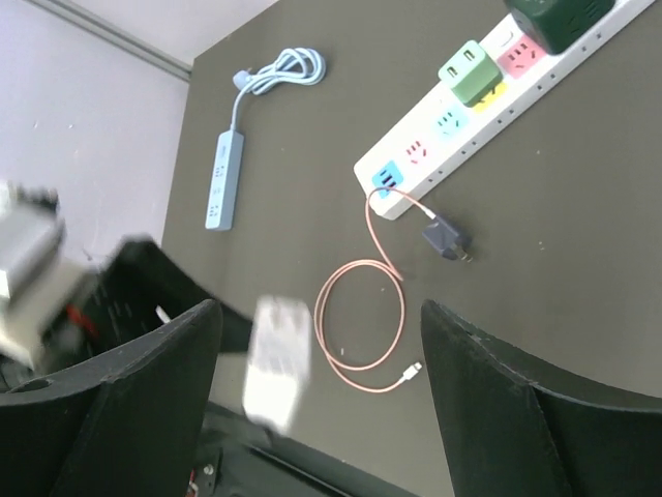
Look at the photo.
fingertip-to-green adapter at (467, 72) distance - 0.288m
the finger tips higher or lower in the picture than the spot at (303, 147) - lower
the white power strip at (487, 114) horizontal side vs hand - right
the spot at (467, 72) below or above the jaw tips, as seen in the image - above
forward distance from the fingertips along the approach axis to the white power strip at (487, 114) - 0.257m
